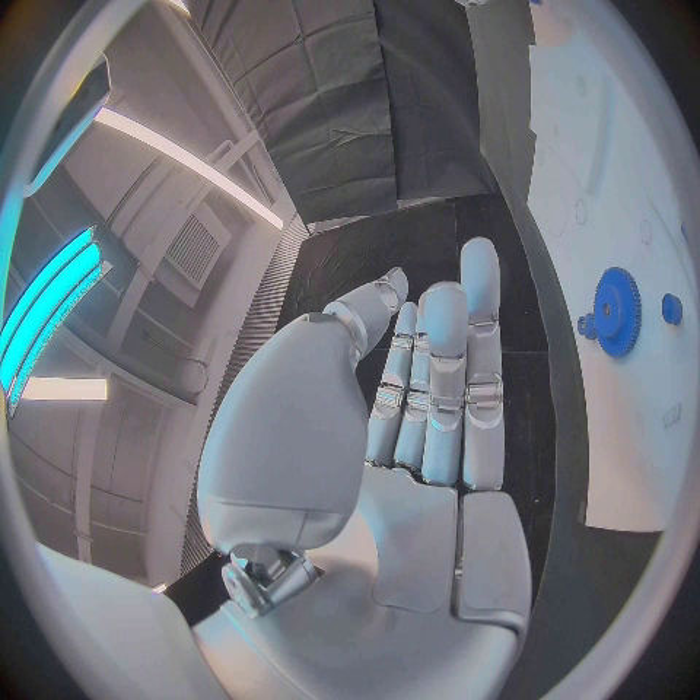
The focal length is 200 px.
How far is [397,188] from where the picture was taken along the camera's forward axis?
1012mm

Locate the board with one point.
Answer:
(613, 146)

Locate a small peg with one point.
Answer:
[670,306]

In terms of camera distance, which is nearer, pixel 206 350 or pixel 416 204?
pixel 416 204

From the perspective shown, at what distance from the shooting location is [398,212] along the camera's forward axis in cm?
113.4

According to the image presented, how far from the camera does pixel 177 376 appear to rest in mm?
1299

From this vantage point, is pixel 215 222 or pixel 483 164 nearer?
pixel 483 164

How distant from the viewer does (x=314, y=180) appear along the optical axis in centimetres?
101.9

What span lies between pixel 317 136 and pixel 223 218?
4.639 ft

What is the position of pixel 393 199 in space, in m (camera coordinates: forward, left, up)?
(1.032, -0.230, 0.732)

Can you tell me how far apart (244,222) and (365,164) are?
171.2cm

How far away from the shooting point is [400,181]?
0.98 meters

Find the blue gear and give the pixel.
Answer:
(617, 309)

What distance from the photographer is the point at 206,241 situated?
1480 mm

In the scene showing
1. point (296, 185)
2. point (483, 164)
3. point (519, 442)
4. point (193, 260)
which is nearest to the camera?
point (519, 442)

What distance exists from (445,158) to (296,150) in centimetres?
82.9

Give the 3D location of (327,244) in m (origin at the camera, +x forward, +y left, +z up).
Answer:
(1.414, 0.206, 0.660)

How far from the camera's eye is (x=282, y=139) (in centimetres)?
82.5

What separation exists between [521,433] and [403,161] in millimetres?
1185

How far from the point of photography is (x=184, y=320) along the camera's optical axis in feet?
4.64
